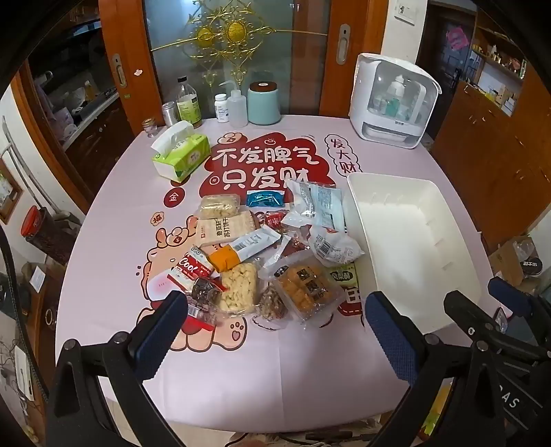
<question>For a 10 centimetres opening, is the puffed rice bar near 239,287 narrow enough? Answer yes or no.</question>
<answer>yes</answer>
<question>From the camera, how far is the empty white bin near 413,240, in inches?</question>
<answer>15.8</answer>
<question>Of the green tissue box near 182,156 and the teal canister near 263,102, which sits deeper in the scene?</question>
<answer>teal canister</answer>
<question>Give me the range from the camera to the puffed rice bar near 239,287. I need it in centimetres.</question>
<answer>32.1</answer>
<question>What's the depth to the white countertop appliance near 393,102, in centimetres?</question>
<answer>49.2</answer>
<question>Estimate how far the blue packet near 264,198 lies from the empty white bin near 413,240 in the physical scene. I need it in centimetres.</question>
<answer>34.6</answer>
